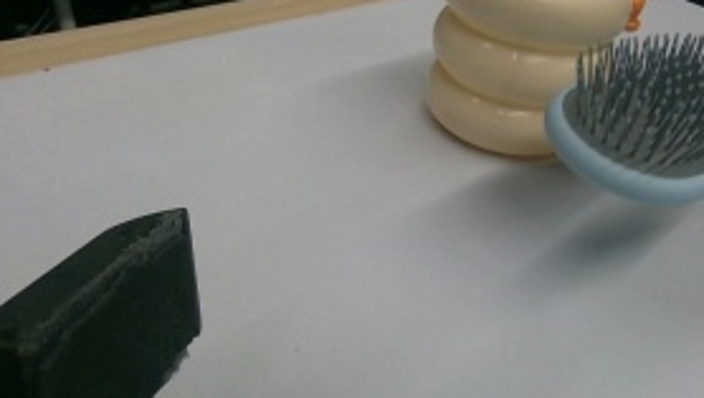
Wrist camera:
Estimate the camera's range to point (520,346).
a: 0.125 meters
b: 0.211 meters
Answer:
b
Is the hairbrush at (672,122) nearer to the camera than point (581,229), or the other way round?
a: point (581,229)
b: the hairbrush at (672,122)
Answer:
b
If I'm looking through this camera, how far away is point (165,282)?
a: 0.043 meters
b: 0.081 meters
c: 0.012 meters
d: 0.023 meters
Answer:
b
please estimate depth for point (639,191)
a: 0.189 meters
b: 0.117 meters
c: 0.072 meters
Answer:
a
